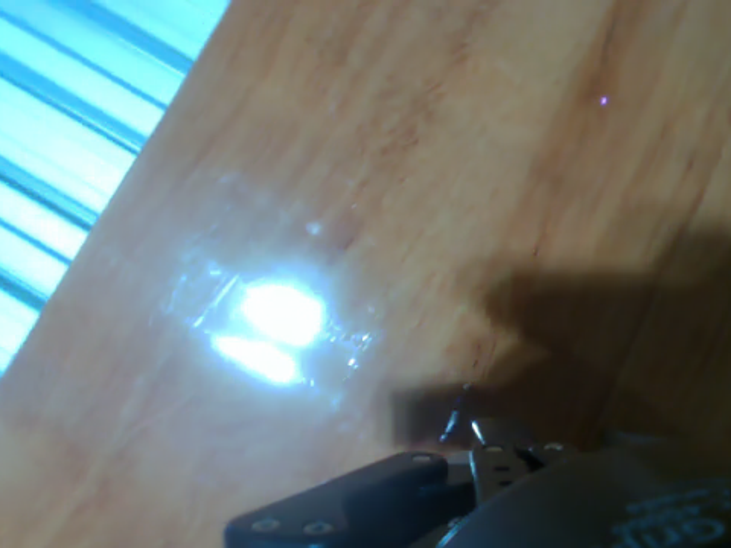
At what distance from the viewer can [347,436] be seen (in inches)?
13.23

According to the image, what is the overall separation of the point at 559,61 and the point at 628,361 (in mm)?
153

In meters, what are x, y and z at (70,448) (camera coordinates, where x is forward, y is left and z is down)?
(0.337, 0.142, 0.084)

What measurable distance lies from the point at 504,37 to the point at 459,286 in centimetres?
12.7

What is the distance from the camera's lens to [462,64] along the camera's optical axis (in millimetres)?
344

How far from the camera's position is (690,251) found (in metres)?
0.34

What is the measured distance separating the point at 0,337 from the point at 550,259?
272 millimetres

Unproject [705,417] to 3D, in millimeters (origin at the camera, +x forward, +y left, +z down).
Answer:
(334, -167, 70)

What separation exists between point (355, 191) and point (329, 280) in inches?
1.83

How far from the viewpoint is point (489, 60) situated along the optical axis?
344 millimetres

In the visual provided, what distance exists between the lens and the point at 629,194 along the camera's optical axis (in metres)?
0.34

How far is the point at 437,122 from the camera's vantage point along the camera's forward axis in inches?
13.51

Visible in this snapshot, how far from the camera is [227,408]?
337mm

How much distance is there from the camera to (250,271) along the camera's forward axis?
341 mm

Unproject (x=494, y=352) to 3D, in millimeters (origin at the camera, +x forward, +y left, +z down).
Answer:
(337, -63, 39)

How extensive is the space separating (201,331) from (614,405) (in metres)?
0.21

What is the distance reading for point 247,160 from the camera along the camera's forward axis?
34.4 cm

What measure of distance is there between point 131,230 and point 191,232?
1.14 inches
